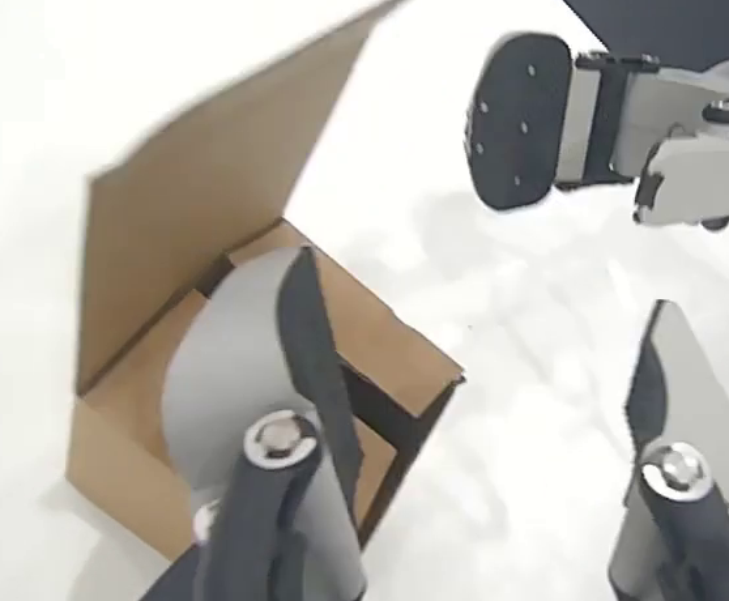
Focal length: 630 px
Which has the larger depth value, the carton at (191,235) or the spot at pixel (21,375)?
[a] the spot at pixel (21,375) [b] the carton at (191,235)
=> a
Relative to the camera, is the spot at pixel (506,299) farther off than the spot at pixel (72,469)?
[a] No [b] Yes
=> b
Using depth, how far is the carton at (191,235) from the spot at pixel (506,299)?
[a] 0.387 m [b] 0.235 m [c] 0.636 m
=> b
I want to know how far the spot at pixel (376,583) is from the camera.
[a] 0.393 m [b] 0.249 m
=> b
what is distance of the spot at pixel (448,13) to the camera
[a] 0.452 m [b] 0.086 m [c] 0.150 m [d] 0.260 m
=> a
